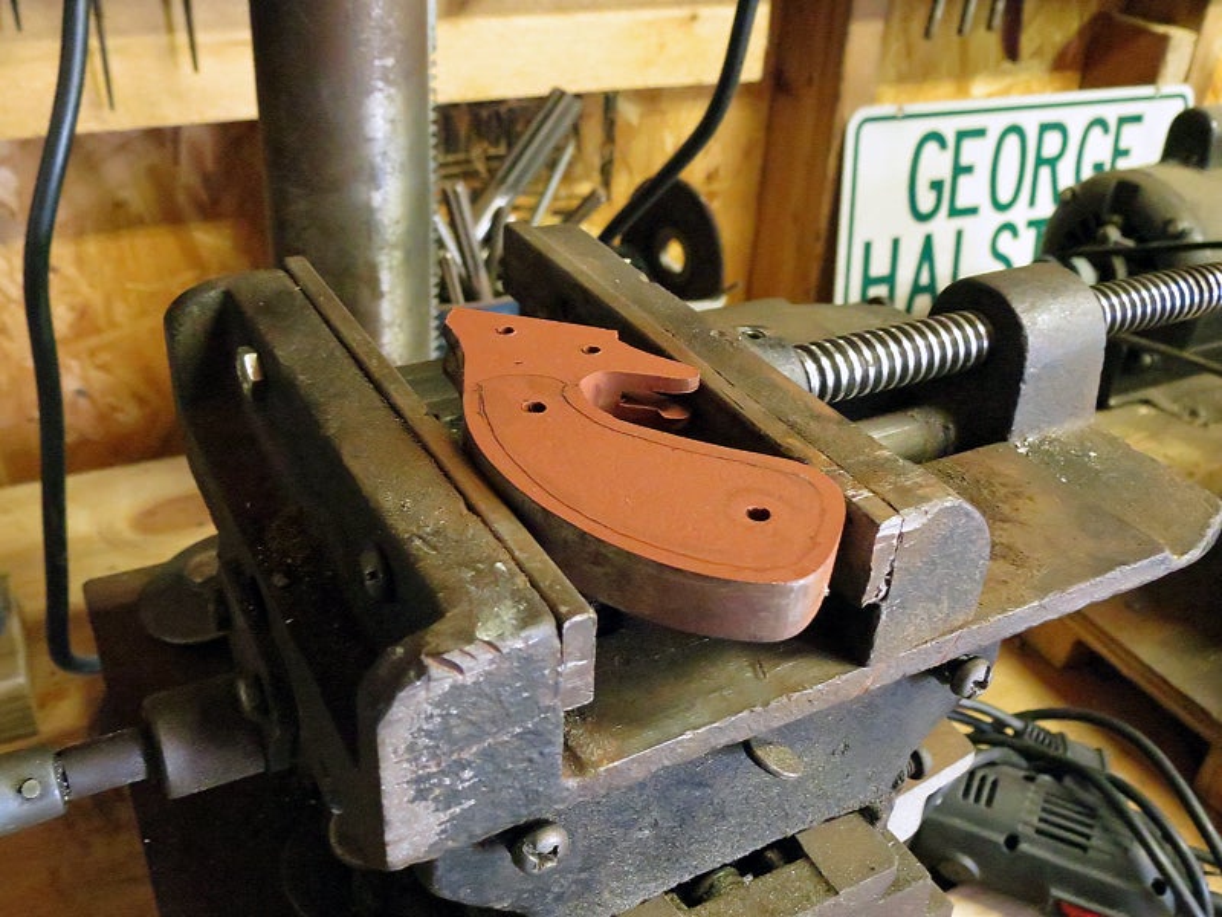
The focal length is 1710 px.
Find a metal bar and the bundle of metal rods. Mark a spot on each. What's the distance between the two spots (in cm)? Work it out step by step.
Metal bar: pixel (527, 156), depth ≈ 94.2 cm
Bundle of metal rods: pixel (500, 200), depth ≈ 94.4 cm
Offset in the image plane ≈ 2.9 cm
Depth offset = 94.4 - 94.2 = 0.2 cm
Total distance = sqrt(offset in the image plane^2 + depth offset^2) = sqrt(2.9^2 + 0.2^2) = 2.9 cm
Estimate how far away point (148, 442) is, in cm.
95.5
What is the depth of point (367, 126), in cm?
68.8
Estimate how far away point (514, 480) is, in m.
0.547
